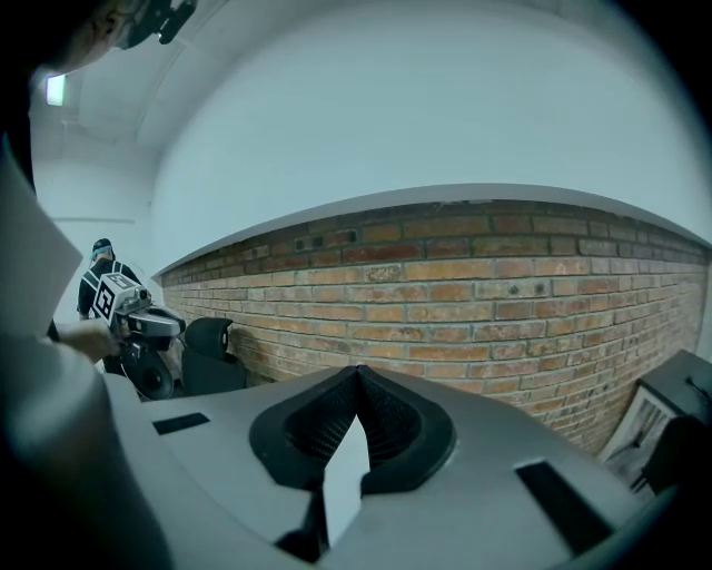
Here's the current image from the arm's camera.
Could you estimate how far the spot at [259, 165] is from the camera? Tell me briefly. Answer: Roughly 41.5cm from the viewpoint.
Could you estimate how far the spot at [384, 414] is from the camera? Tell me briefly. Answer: Roughly 6.9cm from the viewpoint.
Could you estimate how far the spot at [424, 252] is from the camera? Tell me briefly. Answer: Roughly 43.2cm from the viewpoint.
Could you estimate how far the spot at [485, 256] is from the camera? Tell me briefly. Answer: Roughly 37.8cm from the viewpoint.
